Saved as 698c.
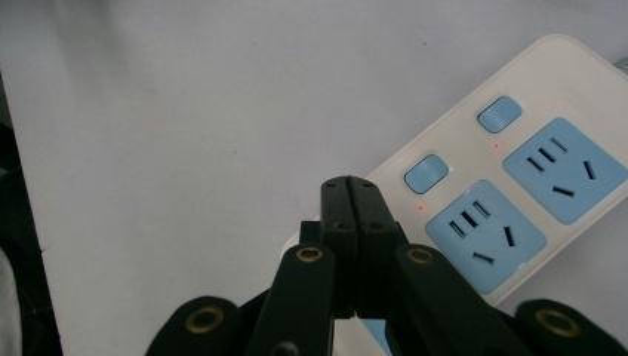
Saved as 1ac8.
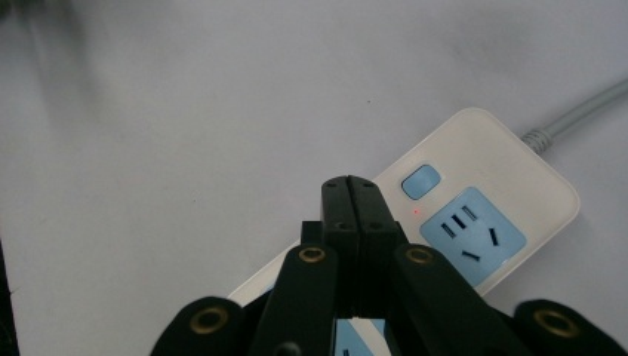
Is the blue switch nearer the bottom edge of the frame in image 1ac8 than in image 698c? Yes
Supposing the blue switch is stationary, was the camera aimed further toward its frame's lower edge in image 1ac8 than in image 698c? No
